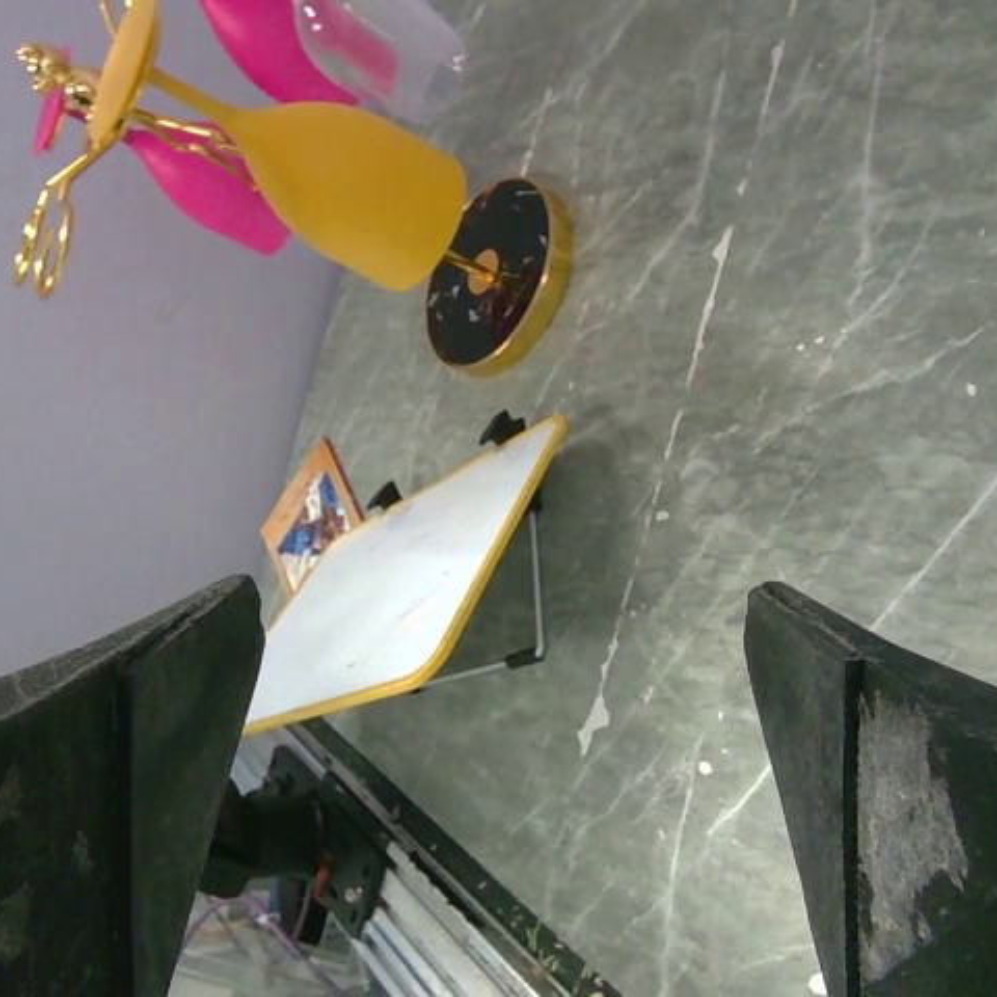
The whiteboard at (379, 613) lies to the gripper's left.
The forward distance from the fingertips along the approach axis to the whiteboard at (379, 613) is 171 millimetres.
